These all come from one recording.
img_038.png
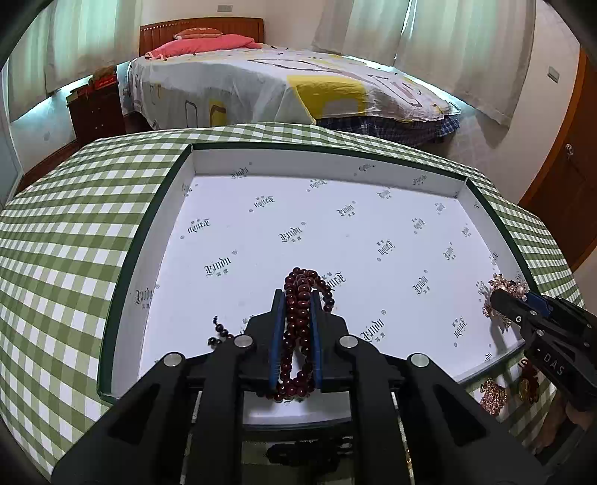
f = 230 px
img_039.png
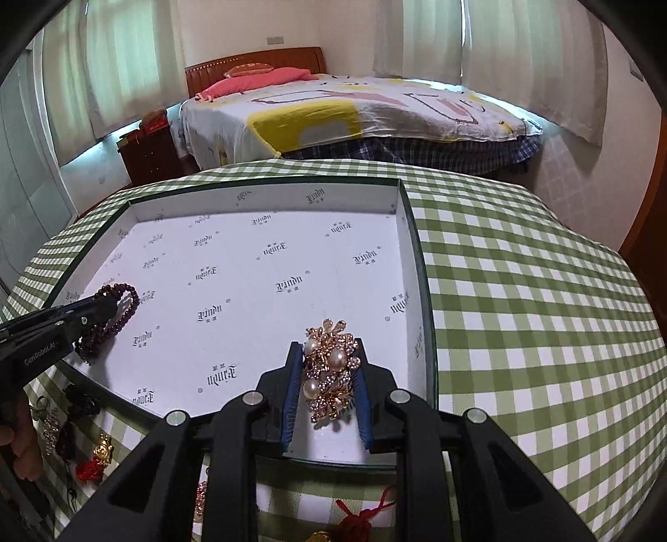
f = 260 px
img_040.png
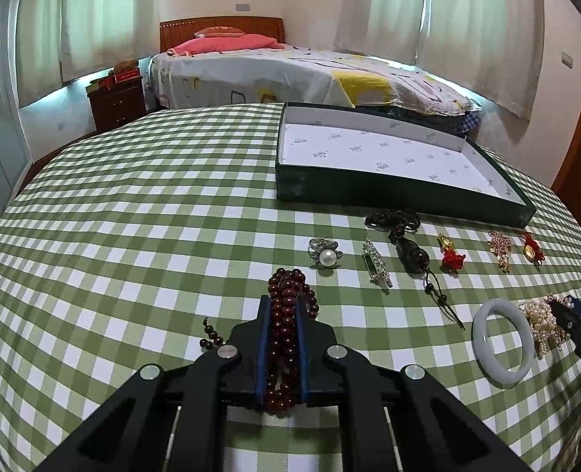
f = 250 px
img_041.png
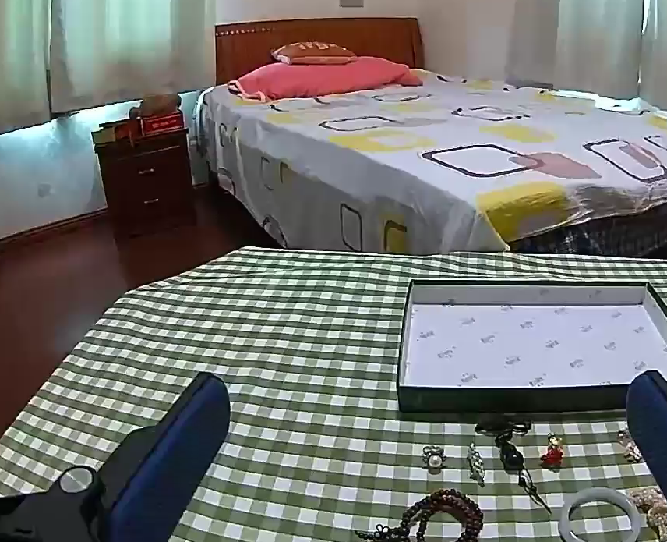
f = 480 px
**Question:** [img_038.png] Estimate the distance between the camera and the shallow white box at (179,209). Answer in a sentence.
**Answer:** It's about 17.4 centimetres away.

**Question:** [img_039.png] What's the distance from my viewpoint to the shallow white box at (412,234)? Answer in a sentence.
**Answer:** I'd say 15.5 centimetres.

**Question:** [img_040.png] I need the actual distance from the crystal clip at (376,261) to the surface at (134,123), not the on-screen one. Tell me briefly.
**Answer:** About 48.7 centimetres, straight-line.

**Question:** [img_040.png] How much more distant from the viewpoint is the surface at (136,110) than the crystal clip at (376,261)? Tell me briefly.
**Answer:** About 137.0 centimetres further away.

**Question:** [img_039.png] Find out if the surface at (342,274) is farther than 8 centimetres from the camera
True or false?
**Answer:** True

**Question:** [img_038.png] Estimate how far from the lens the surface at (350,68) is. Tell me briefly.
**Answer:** 74.8 centimetres or so.

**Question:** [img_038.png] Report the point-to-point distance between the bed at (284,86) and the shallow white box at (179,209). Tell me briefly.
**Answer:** Close to 28.2 centimetres.

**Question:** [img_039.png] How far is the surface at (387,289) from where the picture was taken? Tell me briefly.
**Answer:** About 16.7 centimetres from the camera.

